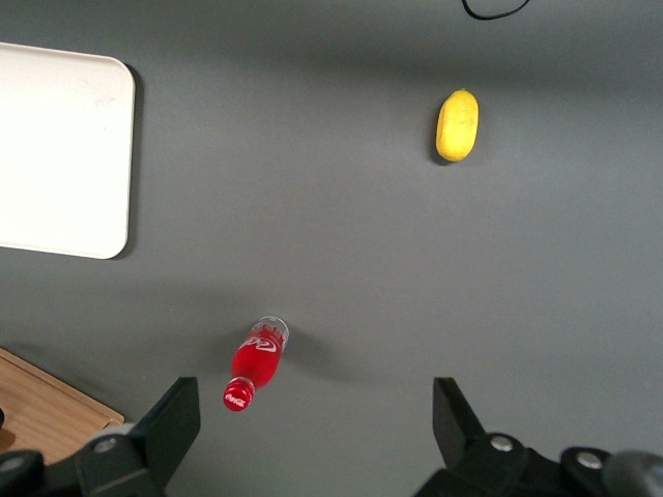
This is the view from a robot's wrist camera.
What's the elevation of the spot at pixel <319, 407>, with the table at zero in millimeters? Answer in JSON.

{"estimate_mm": 0}

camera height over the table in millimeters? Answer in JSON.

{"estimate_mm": 559}

